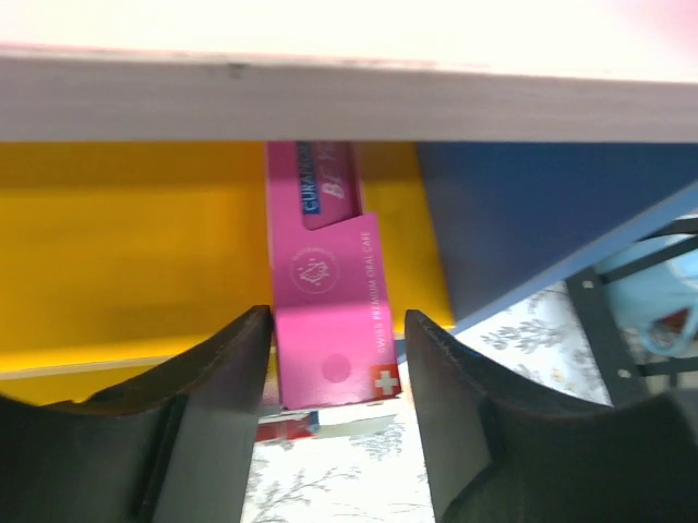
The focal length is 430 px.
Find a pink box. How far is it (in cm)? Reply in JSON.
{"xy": [327, 316], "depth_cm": 13.1}
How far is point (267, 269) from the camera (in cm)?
16.6
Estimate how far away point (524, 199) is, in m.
0.123
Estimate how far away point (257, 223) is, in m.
0.173
